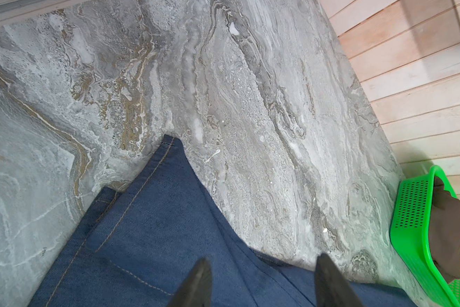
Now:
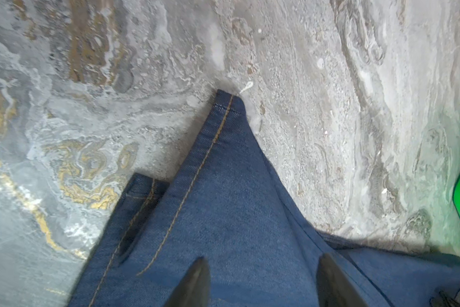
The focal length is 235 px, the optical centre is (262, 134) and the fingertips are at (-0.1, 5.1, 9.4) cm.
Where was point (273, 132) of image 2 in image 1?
[234, 181]
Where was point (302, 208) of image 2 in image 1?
[259, 238]
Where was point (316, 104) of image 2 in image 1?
[262, 163]
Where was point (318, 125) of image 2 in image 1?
[265, 177]
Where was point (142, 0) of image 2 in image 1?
[160, 109]
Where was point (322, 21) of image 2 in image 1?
[260, 115]
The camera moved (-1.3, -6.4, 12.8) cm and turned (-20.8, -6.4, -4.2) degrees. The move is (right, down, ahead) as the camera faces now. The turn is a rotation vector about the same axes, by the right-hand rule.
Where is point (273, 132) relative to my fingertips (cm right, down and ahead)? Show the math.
In image 1: (234, 181)
Lens distortion: small, but non-square pixels can throw off triangulation
Depth ≈ 22.5 cm
Right of the camera = (x − centre x) × depth ÷ focal length = (273 − 262) × 22.5 ÷ 235 = 1.1 cm
Down from the camera = (y − centre y) × depth ÷ focal length = (132 − 134) × 22.5 ÷ 235 = -0.2 cm
Offset = (right, down, depth) − fingertips = (1.1, -0.2, 22.5) − (-0.1, 5.1, 9.4) = (1.2, -5.3, 13.1) cm
Is that point where the fingertips would close? no
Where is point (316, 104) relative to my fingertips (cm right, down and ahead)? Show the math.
In image 1: (262, 163)
Lens distortion: small, but non-square pixels can throw off triangulation
Depth ≈ 25.0 cm
Right of the camera ≈ 5.8 cm
Down from the camera ≈ -3.0 cm
Offset = (right, down, depth) − fingertips = (5.8, -3.0, 25.0) − (-0.1, 5.1, 9.4) = (5.9, -8.1, 15.6) cm
Is that point where the fingertips would close? no
